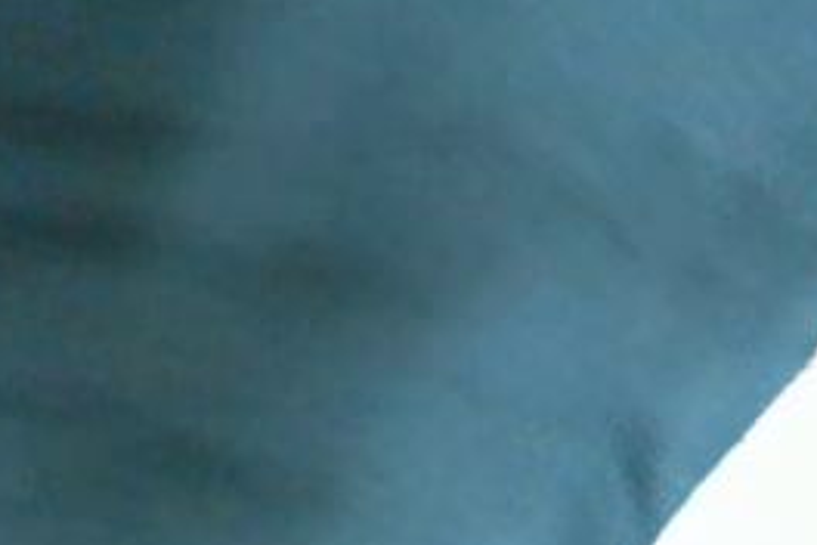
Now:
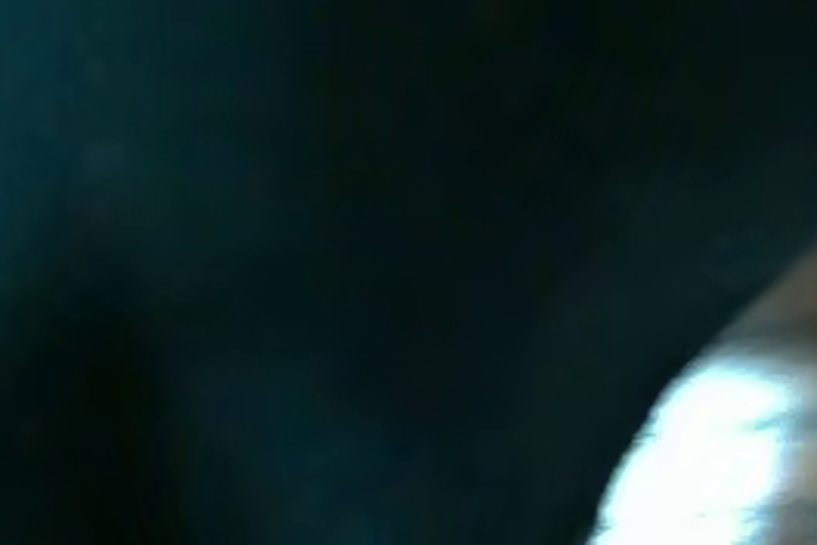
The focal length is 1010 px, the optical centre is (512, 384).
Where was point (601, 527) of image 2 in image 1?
out of view
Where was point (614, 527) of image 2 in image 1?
out of view
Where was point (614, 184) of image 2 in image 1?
out of view
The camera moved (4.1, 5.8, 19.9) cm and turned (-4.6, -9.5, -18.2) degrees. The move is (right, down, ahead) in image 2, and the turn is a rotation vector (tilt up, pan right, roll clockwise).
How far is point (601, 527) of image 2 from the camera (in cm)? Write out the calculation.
Same point in image 1: out of view, so can't triangulate
Depth ≈ 9.3 cm
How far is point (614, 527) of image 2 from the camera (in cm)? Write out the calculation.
Same point in image 1: out of view, so can't triangulate
Depth ≈ 9.3 cm
